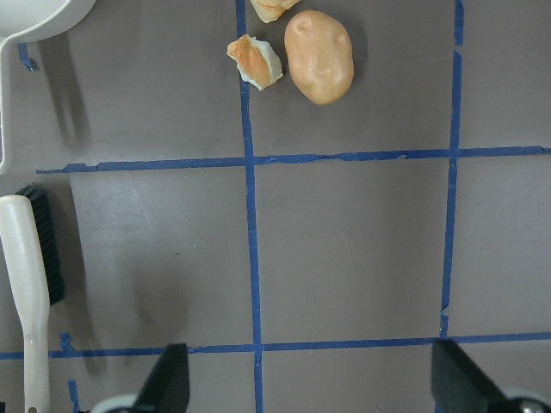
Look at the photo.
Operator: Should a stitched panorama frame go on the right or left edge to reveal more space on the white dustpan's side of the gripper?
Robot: left
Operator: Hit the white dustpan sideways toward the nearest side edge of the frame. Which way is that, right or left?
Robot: left
